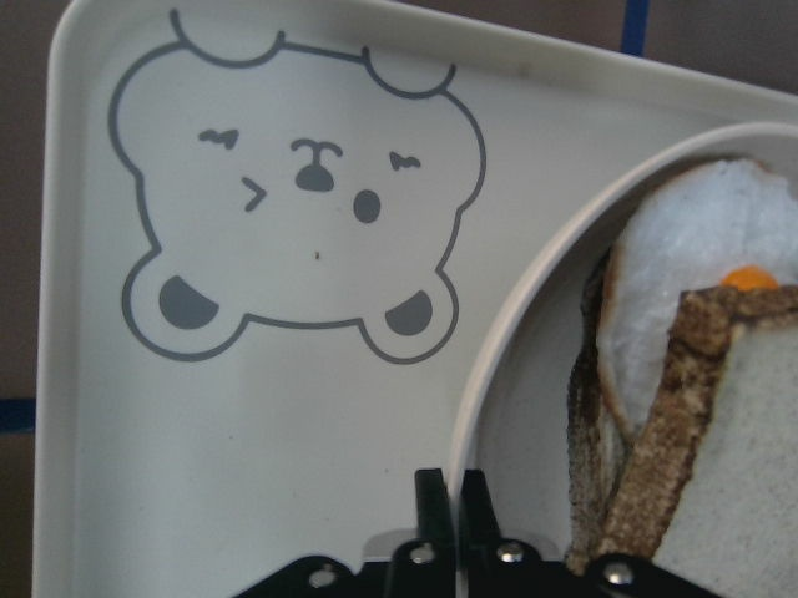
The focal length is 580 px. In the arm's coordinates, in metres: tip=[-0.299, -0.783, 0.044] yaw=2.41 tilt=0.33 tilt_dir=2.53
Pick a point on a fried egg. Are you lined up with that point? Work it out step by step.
Fried egg: at (718, 224)
Where the gripper would land: (400, 460)
Offset right in the image ~ 0.086 m
Offset up in the image ~ 0.077 m
Image right, in the arm's axes = (cos(yaw), sin(yaw)) = (cos(2.41), sin(2.41)) = (-0.744, 0.668)
Image up, in the arm's axes = (-sin(yaw), cos(yaw)) = (-0.668, -0.744)
Move = offset right * image right + offset up * image up = 0.086 * (-0.744, 0.668) + 0.077 * (-0.668, -0.744) = (-0.115, 0.000) m
New position = tip + move = (-0.299, -0.783) + (-0.115, 0.000) = (-0.414, -0.783) m
Distance to move = sqrt((-0.115)**2 + 0.000**2) = 0.115 m
Lined up (within 0.02 m)? 0.115 >= 0.02, so no
